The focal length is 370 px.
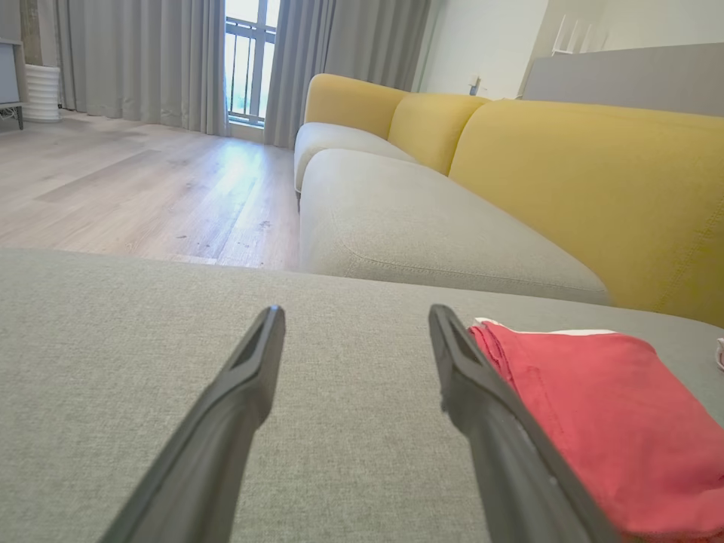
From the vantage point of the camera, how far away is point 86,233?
1.16m

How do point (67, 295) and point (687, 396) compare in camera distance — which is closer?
point (687, 396)

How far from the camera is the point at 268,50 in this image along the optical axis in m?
3.28

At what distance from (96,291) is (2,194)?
1501mm

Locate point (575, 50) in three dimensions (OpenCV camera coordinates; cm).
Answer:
(94.0, -97.6, 164.5)

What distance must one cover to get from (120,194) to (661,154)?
1780 millimetres

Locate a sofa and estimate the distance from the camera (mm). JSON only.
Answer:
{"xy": [627, 197], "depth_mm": 760}

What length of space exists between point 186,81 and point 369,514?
3.73 metres

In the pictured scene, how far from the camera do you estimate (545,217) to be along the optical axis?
987 mm

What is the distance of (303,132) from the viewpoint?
7.287ft

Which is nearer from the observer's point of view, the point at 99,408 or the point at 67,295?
the point at 99,408

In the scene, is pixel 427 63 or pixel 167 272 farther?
pixel 427 63

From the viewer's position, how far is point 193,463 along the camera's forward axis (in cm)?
5.8

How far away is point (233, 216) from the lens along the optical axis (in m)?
1.57

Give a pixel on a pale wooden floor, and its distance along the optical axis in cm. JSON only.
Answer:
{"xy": [61, 188], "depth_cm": 144.3}

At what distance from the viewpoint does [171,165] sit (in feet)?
6.88

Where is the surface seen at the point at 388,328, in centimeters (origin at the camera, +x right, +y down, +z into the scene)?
(2.3, 4.8, 31.3)

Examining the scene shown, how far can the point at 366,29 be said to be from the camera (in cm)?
317.8

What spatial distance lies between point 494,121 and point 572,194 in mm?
566
